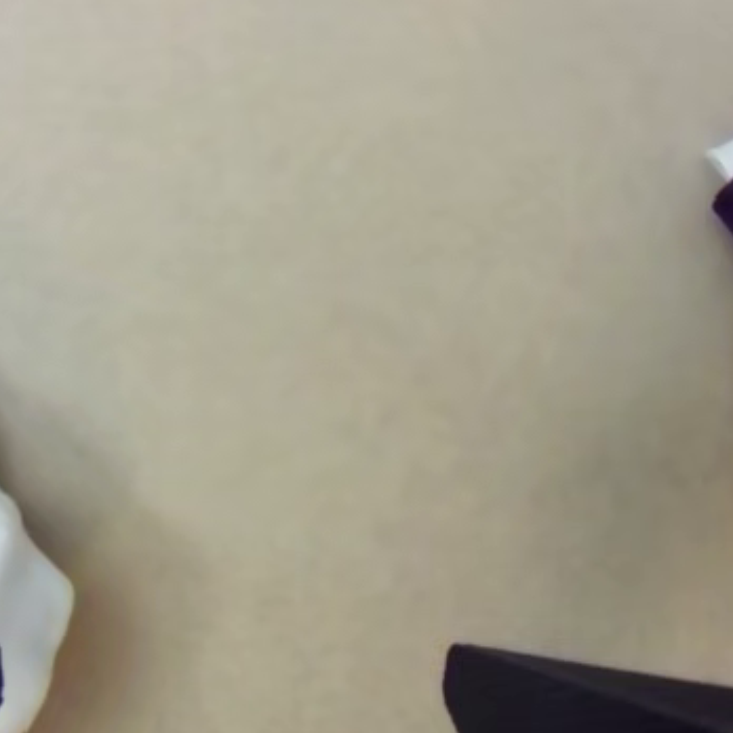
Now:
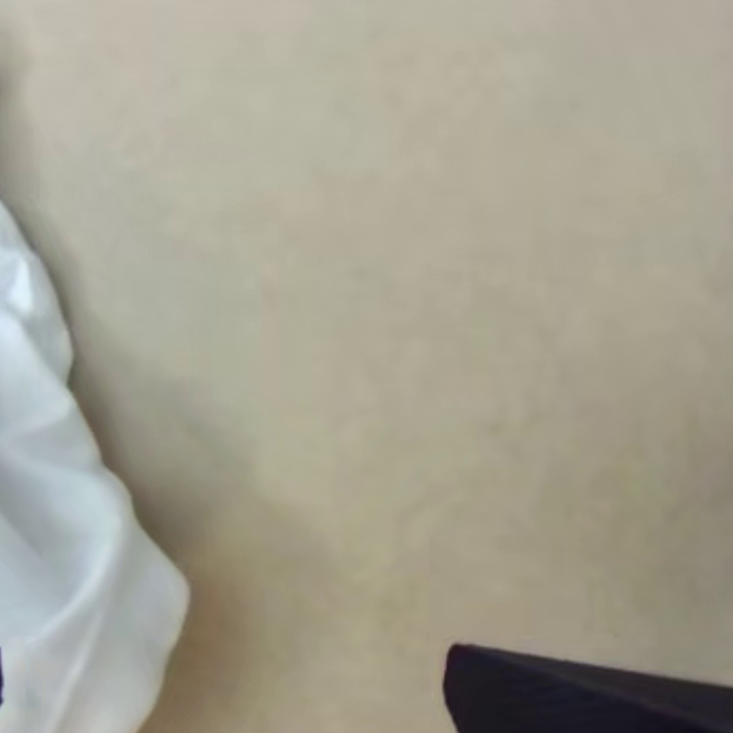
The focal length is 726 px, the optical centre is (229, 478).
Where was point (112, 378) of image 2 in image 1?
[2, 408]
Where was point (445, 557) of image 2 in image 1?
[316, 552]
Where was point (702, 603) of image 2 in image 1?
[580, 580]
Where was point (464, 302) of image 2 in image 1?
[320, 316]
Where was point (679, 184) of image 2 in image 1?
[530, 187]
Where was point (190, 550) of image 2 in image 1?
[77, 559]
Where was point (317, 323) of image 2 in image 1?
[184, 346]
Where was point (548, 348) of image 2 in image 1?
[403, 352]
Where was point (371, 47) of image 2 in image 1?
[230, 88]
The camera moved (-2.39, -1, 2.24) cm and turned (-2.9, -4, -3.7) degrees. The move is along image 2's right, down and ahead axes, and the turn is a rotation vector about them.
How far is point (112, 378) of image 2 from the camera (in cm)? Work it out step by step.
In image 1: (2, 408)
Lens distortion: too large to triangulate
Depth ≈ 24.3 cm
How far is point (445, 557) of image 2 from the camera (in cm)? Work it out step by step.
In image 1: (316, 552)
Lens distortion: too large to triangulate
Depth ≈ 23.0 cm
